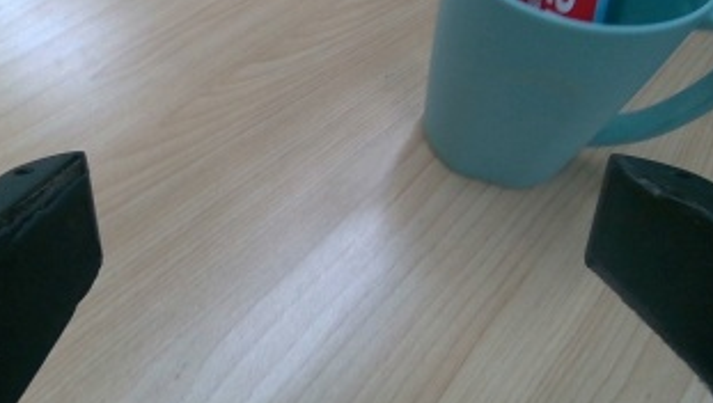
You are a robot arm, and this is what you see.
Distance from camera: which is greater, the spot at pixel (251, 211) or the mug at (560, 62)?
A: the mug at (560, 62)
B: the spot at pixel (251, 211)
B: the spot at pixel (251, 211)
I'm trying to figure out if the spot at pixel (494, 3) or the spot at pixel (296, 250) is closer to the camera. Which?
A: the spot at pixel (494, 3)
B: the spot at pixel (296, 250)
A: the spot at pixel (494, 3)
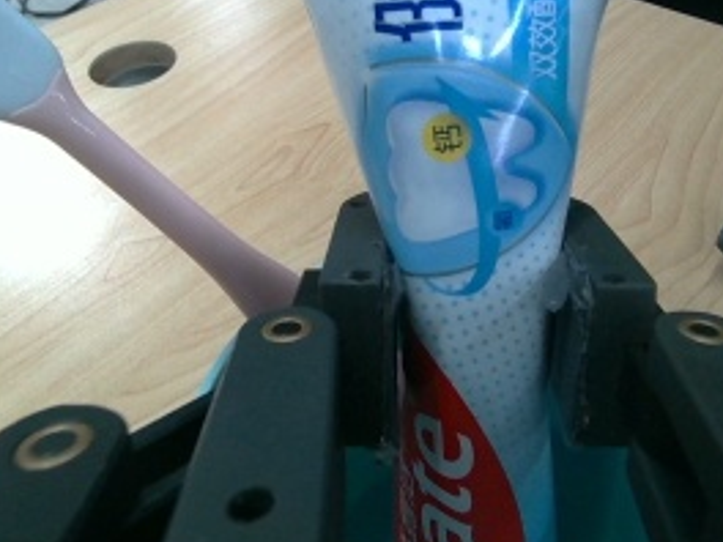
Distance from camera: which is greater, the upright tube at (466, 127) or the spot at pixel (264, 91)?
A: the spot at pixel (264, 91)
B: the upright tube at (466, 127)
A: the spot at pixel (264, 91)
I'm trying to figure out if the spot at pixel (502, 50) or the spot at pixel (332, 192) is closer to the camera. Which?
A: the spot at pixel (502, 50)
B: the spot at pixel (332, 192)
A: the spot at pixel (502, 50)
